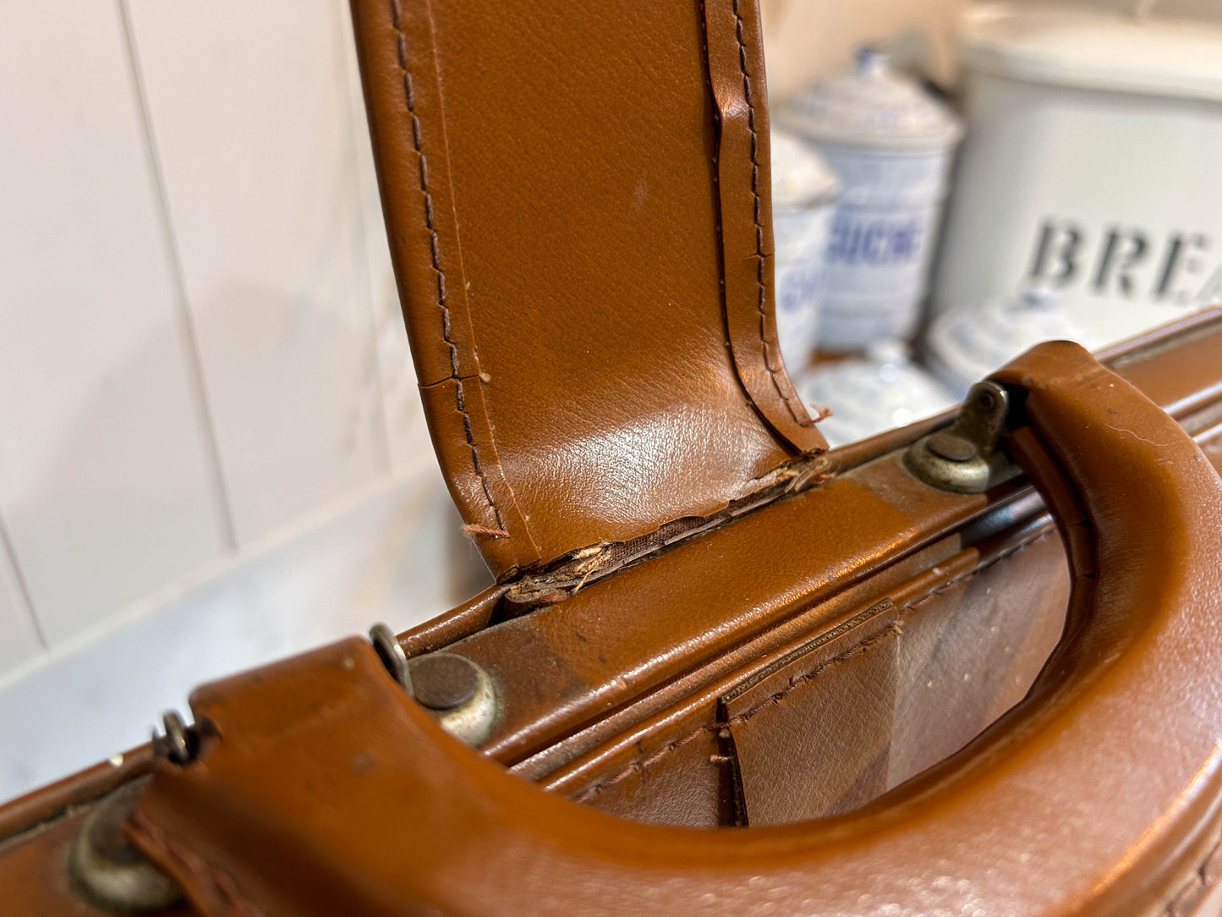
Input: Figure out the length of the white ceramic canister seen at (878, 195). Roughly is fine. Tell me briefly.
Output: It's about 15 cm long.
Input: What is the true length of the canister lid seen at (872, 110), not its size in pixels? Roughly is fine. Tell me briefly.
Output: That's around 9 cm.
